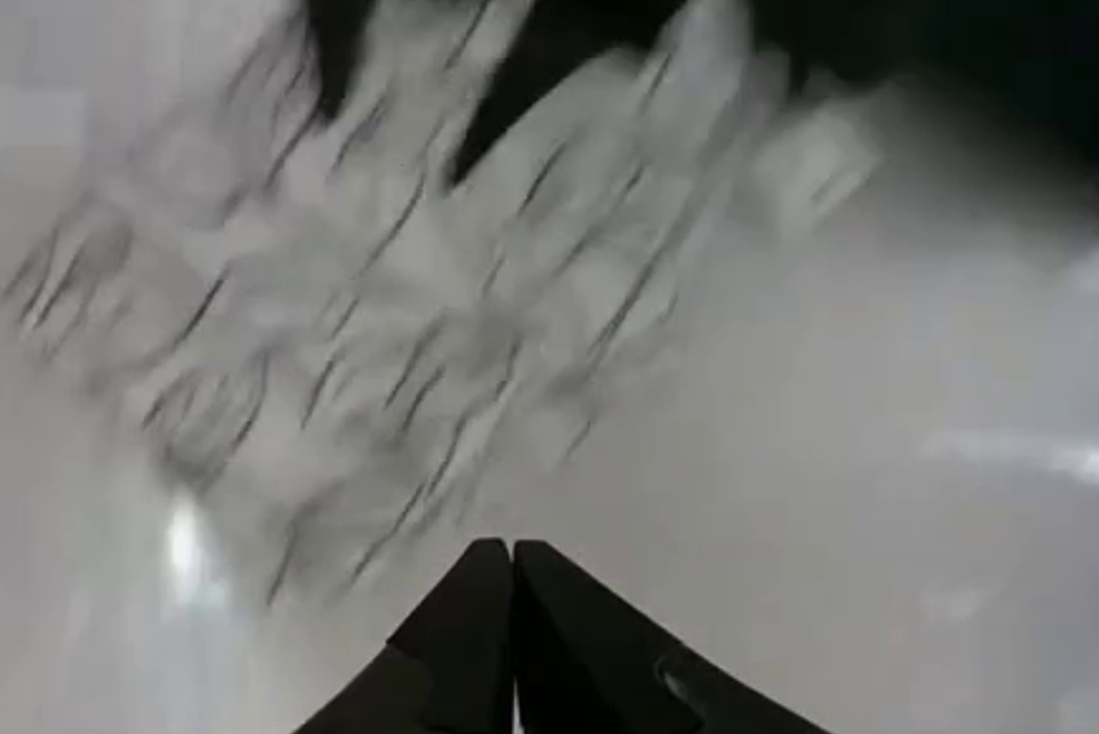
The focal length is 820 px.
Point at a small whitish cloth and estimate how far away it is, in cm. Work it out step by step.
Position in the image: (361, 334)
Edges: (266, 37), (594, 423)
Size in pixels = √((594 - 266)² + (423 - 37)²) = 507 px
True size ≈ 19.3 cm
Distance from the camera = focal length × true size / size in pixels = 820 × 19.3 / 507 = 31.2 cm
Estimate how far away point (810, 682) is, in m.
0.318
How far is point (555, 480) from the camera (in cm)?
31.3
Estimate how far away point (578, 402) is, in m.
0.316
